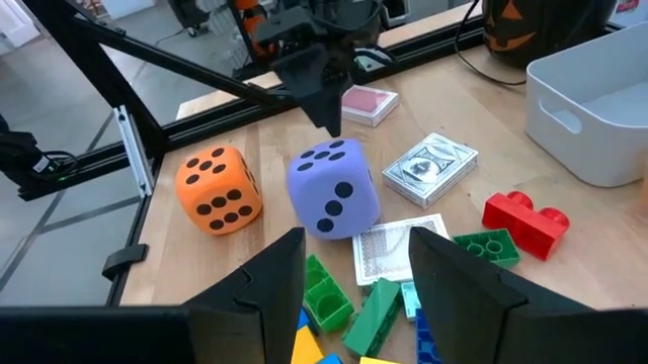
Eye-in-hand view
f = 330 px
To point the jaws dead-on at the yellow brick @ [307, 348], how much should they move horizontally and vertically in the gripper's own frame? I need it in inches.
It's 1.0 in left and 6.2 in down in the gripper's frame.
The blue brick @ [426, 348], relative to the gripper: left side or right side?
It's right for the blue brick @ [426, 348].
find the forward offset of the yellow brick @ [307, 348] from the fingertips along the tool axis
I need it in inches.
Roughly 3.9 in.
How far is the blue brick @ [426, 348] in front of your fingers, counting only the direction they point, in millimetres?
The blue brick @ [426, 348]: 88 mm.
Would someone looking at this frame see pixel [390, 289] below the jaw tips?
Yes.
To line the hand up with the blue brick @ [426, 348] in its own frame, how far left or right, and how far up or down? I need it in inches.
To line the gripper up with the blue brick @ [426, 348] in its own frame, it should move 2.6 in right and 5.7 in down.
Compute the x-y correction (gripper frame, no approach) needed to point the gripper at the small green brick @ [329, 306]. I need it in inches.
You'd move 0.3 in left and 5.5 in down.
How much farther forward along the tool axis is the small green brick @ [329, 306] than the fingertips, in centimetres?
Approximately 12.6 cm.
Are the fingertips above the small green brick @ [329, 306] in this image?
Yes.
